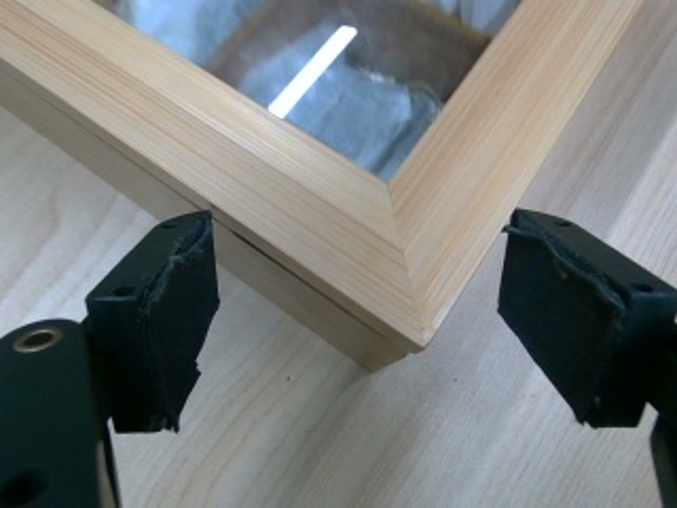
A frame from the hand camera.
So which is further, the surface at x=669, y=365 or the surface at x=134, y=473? the surface at x=134, y=473
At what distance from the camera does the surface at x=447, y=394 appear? 16.4 cm
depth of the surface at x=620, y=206 18.9 cm
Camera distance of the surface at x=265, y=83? 12.9 cm
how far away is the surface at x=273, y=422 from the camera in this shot 16.0 cm
